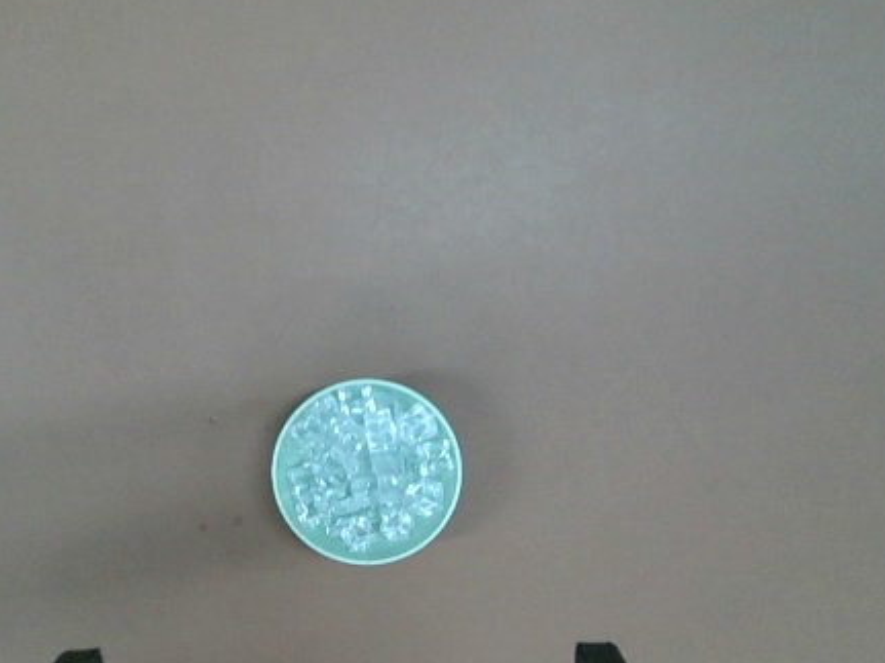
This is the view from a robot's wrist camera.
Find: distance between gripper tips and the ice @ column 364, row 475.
Around 0.416m.
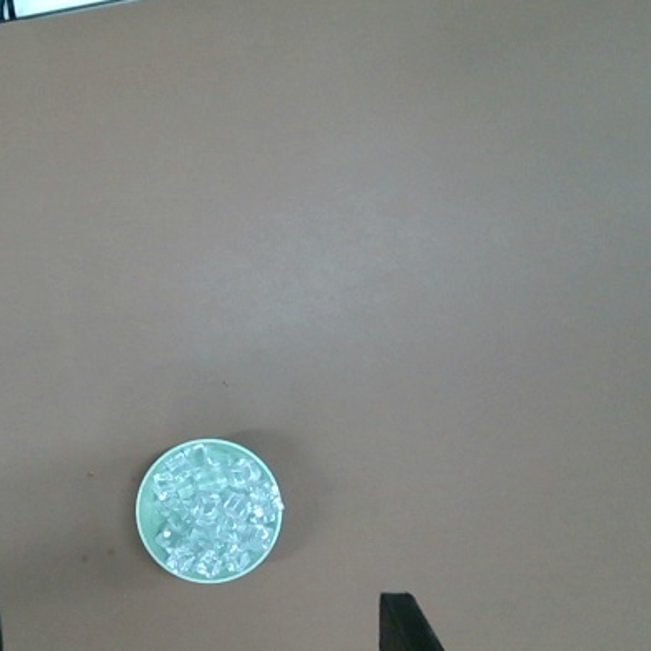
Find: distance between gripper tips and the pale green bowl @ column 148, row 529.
Around 0.445m.
